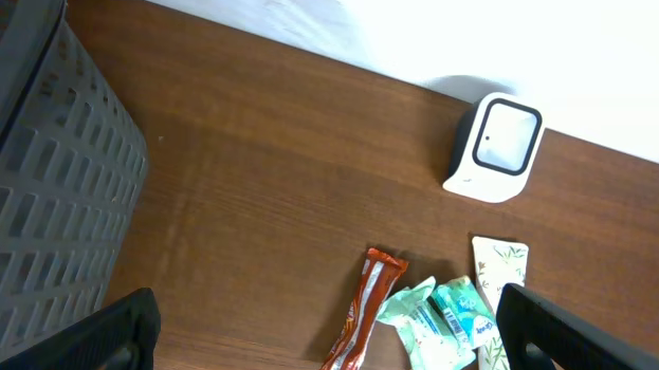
Question: depth of the spot at column 291, row 148
Answer in a sentence.
Answer: In camera coordinates, the spot at column 291, row 148 has a depth of 46.7 cm.

Question: Are the camera and the spot at column 501, row 353 less than 20 cm apart? Answer yes or no.
Answer: No

Question: How far is the spot at column 307, row 50 from where the picture was taken? Answer in a sentence.
Answer: The spot at column 307, row 50 sits 50.1 cm from the camera.

Question: Depth reading at the spot at column 205, row 23? Answer in a sentence.
Answer: The depth at the spot at column 205, row 23 is 48.7 cm.

